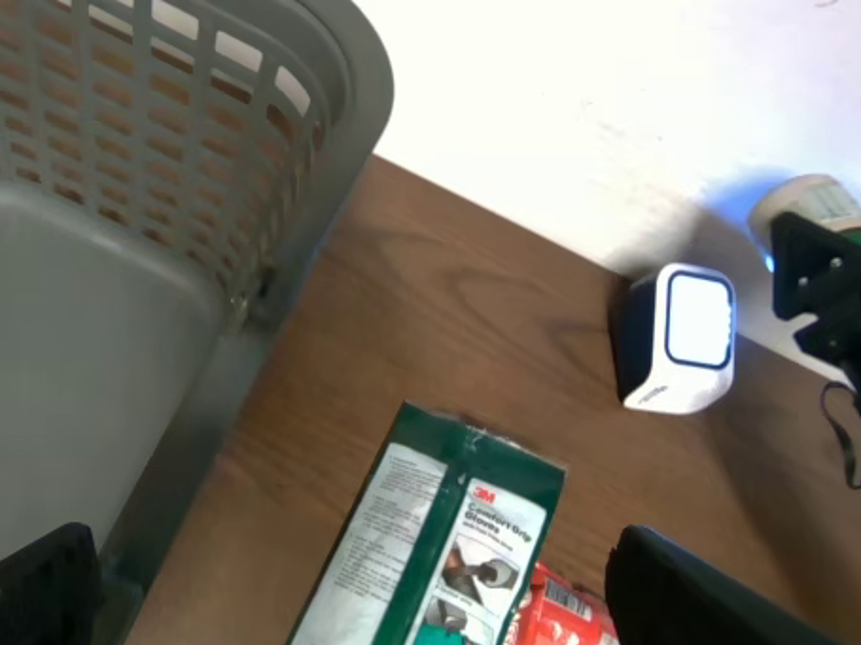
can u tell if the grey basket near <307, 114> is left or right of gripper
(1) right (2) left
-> 2
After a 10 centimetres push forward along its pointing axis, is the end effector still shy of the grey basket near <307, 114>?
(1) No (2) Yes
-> 2
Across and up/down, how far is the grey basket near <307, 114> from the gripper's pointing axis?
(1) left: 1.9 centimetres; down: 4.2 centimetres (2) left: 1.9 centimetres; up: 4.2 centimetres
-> 2
